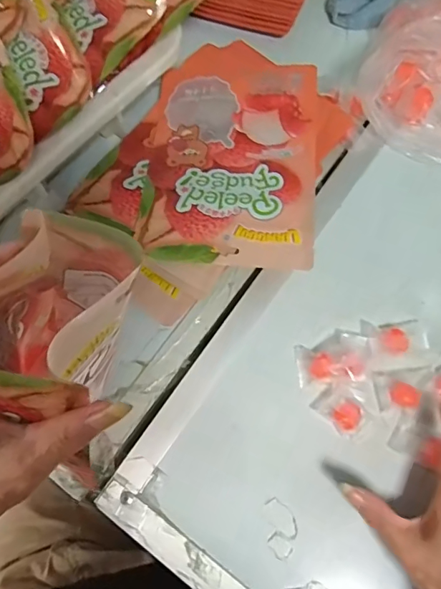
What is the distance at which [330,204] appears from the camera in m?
0.44

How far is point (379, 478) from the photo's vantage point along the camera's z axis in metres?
0.37

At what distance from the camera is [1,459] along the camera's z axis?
0.22 m

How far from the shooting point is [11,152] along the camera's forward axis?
36.6 cm

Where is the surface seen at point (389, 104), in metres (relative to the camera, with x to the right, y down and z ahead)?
(0.175, -0.196, 0.468)

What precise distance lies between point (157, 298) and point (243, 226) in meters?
0.10

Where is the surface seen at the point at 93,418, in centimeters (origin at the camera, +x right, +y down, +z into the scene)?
(-5.8, 5.7, 20.7)

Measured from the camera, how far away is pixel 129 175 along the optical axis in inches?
16.71

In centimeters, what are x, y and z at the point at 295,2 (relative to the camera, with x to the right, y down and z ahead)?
(8.5, -33.2, 51.5)

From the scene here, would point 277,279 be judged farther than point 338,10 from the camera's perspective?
No

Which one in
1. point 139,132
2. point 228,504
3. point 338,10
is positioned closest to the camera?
point 228,504

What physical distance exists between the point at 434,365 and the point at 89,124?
36.6 centimetres

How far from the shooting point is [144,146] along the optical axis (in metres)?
0.44

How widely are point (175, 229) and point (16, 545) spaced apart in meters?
0.35

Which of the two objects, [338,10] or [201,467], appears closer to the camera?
[201,467]

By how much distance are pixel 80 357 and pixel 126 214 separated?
213 mm

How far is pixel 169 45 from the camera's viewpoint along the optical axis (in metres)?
0.43

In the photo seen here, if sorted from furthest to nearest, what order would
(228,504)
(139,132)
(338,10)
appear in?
(338,10) > (139,132) > (228,504)

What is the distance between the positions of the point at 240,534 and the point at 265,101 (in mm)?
392

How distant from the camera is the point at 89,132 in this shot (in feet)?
1.33

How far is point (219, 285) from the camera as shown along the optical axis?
0.42 meters

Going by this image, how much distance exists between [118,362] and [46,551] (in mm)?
211

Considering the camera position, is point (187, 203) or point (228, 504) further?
point (187, 203)
